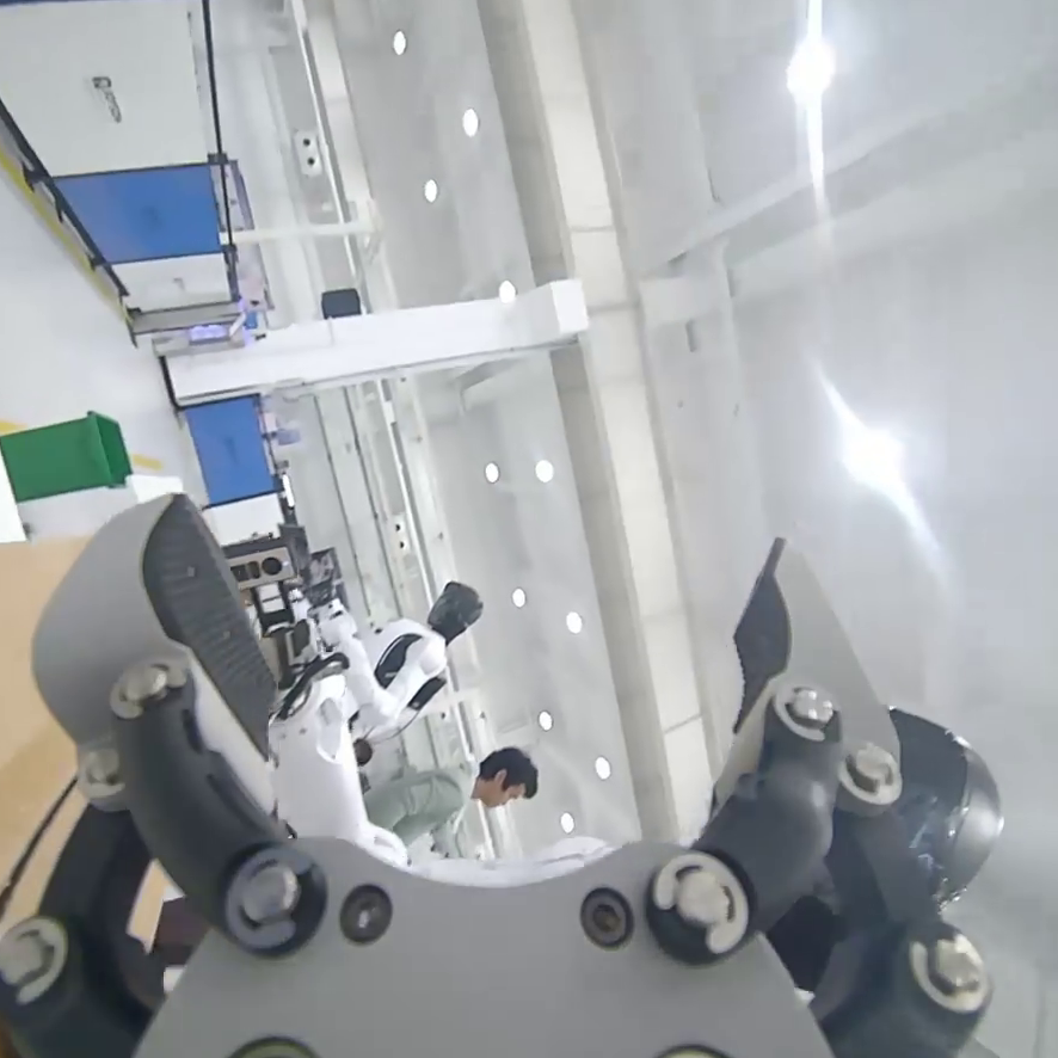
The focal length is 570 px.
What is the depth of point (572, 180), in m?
5.202
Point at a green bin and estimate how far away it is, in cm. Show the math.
Pixel: (79, 454)
Opposite edges: (57, 424), (75, 491)
Span in pixels = sqrt((75 - 57)^2 + (491 - 424)^2) = 69 px
True span ≈ 21.5 cm
Depth = focal length * true span / span in pixels = 570 * 21.5 / 69 = 177.6 cm
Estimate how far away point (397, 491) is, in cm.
733.6
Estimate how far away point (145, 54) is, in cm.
247.7
